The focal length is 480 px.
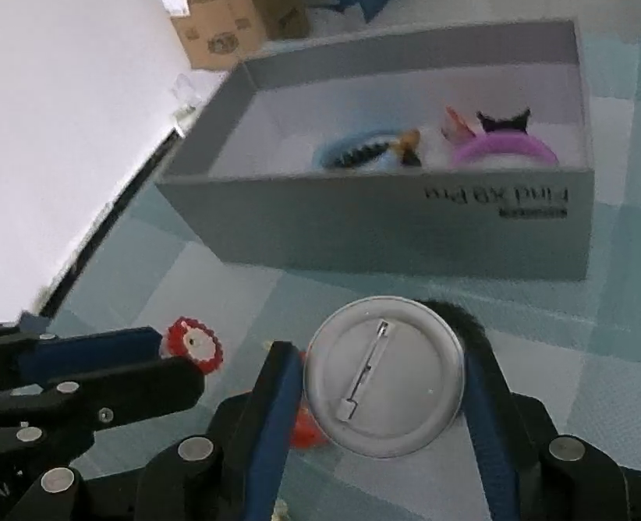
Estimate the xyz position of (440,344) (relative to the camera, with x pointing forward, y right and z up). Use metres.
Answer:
(0.112, 0.029, -0.020)

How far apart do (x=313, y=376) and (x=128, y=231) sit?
0.23 metres

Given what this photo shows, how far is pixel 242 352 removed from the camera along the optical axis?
21.4cm

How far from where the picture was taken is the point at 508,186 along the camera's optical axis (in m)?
0.14

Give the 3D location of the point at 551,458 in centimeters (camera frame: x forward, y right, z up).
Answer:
(7.1, 3.8, -3.5)

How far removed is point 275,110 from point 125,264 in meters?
0.13

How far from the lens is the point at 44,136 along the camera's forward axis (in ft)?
2.91

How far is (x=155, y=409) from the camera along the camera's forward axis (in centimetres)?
14.3

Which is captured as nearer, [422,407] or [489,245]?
[422,407]

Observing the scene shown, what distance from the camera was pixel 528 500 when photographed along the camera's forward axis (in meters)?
0.07

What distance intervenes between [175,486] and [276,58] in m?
0.23

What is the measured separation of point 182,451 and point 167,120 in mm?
1143

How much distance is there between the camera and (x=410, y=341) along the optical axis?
116mm

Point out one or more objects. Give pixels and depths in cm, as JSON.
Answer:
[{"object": "round silver pin badge", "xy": [385, 389], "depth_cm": 11.6}, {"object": "grey open box", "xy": [393, 221], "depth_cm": 17.4}]

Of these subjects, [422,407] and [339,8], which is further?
[339,8]

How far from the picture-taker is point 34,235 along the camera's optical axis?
0.92 metres

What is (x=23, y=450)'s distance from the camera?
0.291 feet

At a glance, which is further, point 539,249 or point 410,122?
point 410,122
